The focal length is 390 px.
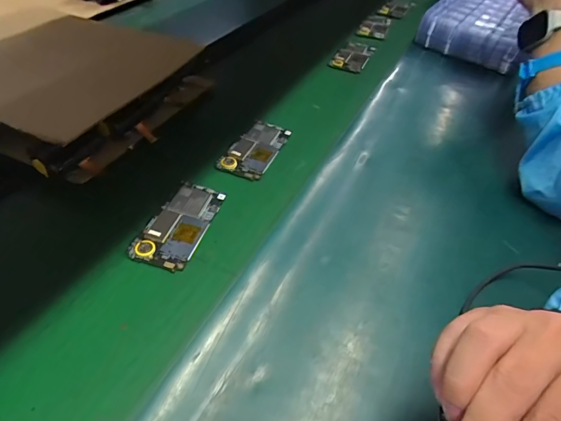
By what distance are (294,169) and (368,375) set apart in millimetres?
284

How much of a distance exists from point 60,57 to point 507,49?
781 mm

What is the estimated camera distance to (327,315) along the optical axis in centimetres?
36.7

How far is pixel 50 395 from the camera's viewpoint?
11.86 inches

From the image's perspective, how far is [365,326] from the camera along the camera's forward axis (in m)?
0.364

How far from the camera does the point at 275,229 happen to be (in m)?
0.446

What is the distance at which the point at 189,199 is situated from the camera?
0.461 meters

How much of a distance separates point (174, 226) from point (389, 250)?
24.2 cm

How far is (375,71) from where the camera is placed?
2.454 ft

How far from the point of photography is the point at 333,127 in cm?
62.1

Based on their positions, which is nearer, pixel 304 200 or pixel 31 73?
pixel 304 200

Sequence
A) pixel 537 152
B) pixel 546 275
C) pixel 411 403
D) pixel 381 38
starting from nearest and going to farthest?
1. pixel 411 403
2. pixel 546 275
3. pixel 537 152
4. pixel 381 38

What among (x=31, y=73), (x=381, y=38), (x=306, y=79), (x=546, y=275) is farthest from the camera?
(x=381, y=38)

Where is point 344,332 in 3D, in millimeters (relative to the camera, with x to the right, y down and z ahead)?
(59, 113, 358)

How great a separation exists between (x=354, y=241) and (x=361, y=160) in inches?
5.70

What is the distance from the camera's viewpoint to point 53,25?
601 millimetres

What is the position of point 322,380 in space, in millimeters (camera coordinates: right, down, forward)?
(35, 144, 325)

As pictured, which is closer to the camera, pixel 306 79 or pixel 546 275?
pixel 546 275

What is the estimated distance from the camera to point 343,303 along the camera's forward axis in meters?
0.378

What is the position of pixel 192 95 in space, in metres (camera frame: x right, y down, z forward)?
(-0.139, -0.179, 0.620)

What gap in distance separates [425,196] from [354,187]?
0.309 feet

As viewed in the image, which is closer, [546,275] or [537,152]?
[546,275]

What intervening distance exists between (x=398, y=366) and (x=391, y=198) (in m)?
0.219
